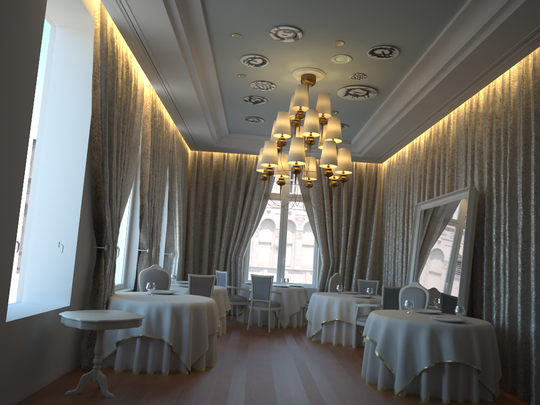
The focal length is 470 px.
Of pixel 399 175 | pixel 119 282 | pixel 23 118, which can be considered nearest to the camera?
pixel 23 118

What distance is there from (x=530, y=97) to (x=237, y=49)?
387cm

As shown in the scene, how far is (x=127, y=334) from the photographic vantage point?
5538mm

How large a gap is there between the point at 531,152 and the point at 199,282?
16.8 feet

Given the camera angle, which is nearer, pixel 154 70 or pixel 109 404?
pixel 109 404

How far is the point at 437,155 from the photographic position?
855 cm

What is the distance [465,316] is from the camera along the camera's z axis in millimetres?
6377

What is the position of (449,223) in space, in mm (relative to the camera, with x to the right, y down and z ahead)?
(2791, 324, 7269)

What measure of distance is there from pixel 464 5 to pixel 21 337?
5.58 metres

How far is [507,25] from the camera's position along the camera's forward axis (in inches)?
196

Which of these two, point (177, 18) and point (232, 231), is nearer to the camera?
point (177, 18)

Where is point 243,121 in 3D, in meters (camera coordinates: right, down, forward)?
(-0.56, -1.74, 10.04)

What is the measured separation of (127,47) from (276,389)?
4.84 metres

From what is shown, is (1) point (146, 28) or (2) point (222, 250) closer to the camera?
(1) point (146, 28)

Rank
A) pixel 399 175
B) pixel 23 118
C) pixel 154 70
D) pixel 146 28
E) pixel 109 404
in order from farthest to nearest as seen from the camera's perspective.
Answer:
pixel 399 175, pixel 154 70, pixel 146 28, pixel 109 404, pixel 23 118

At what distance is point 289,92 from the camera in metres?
8.10

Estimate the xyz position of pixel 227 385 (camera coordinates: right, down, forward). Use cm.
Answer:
(-48, 205, 524)

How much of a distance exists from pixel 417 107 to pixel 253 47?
9.84 feet

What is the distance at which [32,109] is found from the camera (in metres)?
4.13

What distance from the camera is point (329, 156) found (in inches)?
255

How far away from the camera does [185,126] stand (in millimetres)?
9786

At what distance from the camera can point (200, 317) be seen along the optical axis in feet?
19.3

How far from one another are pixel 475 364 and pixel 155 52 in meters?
5.47
